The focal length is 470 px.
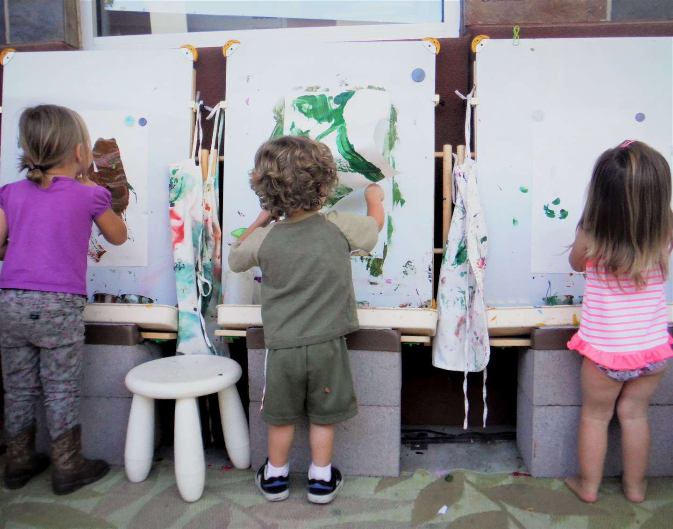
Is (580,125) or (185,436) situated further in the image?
(580,125)

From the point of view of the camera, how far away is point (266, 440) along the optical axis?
1.55 metres

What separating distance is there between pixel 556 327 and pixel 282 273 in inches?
34.2

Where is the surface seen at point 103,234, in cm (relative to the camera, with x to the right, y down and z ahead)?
(-75, -10, 153)

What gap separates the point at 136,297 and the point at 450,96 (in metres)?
1.41

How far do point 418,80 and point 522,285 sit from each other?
830 mm

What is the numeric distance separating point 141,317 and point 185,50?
1.03 m

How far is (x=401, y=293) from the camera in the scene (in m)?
1.70

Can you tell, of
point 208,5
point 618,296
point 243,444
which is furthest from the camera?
point 208,5

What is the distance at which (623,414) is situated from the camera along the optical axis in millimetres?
1342

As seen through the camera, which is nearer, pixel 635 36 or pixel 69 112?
pixel 69 112

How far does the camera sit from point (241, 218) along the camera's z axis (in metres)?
1.76

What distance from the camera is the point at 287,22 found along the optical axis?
211 cm

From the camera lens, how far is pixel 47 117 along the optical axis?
138 centimetres

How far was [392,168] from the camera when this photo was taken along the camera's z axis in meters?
1.59

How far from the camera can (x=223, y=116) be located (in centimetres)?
186

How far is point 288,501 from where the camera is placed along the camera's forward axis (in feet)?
4.63

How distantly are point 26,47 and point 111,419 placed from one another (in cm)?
163

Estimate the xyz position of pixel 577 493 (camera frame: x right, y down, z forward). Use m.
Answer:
(0.71, 0.68, 1.40)

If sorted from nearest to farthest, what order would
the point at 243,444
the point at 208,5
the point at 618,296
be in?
the point at 618,296, the point at 243,444, the point at 208,5

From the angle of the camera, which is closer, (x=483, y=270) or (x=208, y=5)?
(x=483, y=270)

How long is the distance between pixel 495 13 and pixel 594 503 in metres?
1.73

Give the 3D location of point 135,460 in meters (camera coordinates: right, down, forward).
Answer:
(-0.63, 0.61, 1.49)
